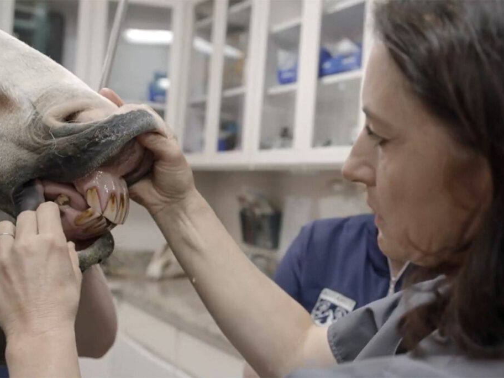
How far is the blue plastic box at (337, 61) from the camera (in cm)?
143.4
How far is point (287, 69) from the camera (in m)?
1.625
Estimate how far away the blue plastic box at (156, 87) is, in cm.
203.3
